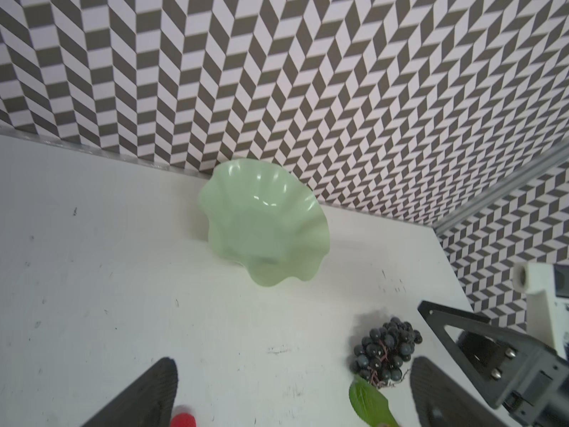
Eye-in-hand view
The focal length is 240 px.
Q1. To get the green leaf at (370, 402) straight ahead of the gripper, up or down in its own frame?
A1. down

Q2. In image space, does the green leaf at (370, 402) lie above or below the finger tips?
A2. Below.

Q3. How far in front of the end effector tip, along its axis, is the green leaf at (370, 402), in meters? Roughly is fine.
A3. 0.14

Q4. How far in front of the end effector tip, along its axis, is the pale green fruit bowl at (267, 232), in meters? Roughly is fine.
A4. 0.33

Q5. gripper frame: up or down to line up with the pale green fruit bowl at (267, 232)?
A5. down

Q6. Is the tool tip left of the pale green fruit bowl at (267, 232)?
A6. No.

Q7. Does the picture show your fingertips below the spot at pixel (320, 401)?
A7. No.

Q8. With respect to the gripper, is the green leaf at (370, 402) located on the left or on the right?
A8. right

